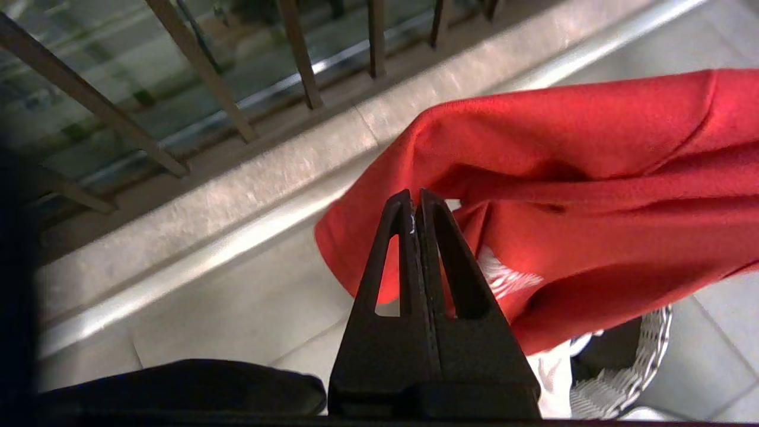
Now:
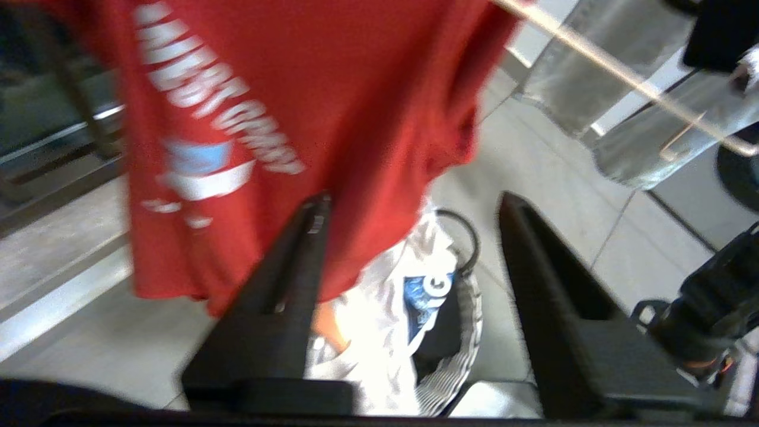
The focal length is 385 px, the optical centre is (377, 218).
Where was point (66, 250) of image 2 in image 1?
[274, 184]
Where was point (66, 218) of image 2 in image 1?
[277, 157]
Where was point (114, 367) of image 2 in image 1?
[294, 286]
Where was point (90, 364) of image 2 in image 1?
[278, 279]
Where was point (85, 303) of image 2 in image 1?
[280, 229]
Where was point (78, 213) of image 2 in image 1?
[286, 154]
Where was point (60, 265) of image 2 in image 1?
[270, 196]
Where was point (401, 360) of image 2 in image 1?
[561, 359]
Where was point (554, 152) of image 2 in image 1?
out of view
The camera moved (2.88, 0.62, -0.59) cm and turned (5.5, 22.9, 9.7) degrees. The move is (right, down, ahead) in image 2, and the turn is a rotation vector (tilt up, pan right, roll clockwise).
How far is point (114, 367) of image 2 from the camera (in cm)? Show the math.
In image 1: (294, 286)
Lens distortion: small
Corrected for the turn = (294, 286) rotated by (-5.5, -22.9, -9.7) degrees = (123, 373)
Disparity in x = 123 - 114 = 9 px, too small to triangulate
Estimated depth ≈ 84.5 cm
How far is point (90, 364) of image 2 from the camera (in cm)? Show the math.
In image 1: (278, 279)
Lens distortion: small
Corrected for the turn = (278, 279) rotated by (-5.5, -22.9, -9.7) degrees = (98, 370)
Disparity in x = 98 - 90 = 8 px, too small to triangulate
Estimated depth ≈ 83.5 cm
